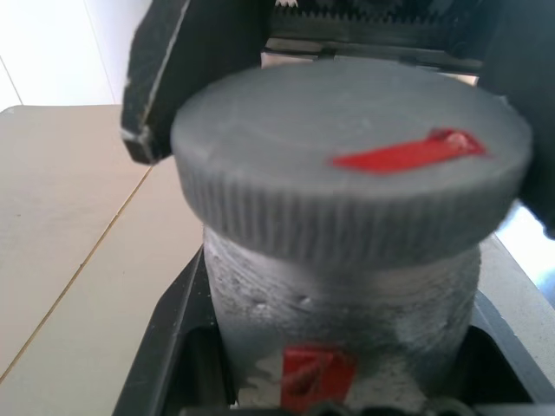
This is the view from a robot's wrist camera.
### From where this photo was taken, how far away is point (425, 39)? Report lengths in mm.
82 mm.

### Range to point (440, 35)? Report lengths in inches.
3.2 in.

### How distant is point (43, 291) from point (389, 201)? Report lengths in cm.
33.8 cm.

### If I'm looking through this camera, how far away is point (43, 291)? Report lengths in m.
0.293 m.

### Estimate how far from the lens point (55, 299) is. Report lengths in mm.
285 mm.

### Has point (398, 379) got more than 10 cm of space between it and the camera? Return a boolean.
False

